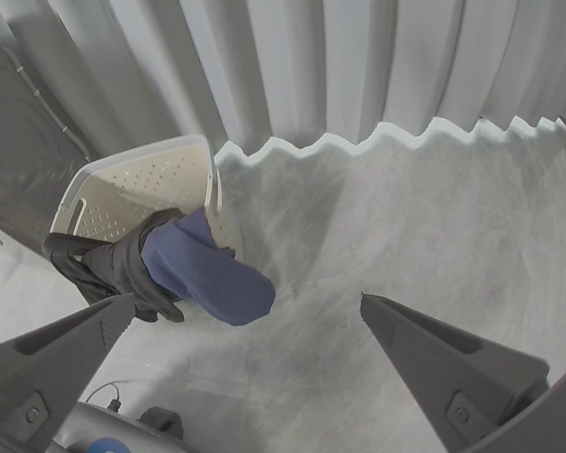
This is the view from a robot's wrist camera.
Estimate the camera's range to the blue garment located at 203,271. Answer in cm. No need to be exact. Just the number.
36
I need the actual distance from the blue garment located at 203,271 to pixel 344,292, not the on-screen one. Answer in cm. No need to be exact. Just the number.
40
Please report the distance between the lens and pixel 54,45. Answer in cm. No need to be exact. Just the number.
42
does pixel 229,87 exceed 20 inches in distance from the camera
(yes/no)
Yes.
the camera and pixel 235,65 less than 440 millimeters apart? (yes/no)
No.
